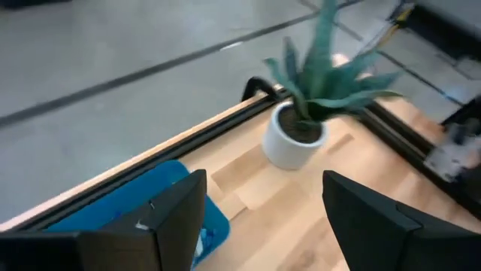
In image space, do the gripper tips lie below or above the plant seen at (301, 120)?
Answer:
below
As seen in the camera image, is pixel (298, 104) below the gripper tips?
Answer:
no
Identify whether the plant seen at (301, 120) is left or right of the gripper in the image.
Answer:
right
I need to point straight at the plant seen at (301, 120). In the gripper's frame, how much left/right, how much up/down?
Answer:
right: 7.8 cm, down: 4.7 cm
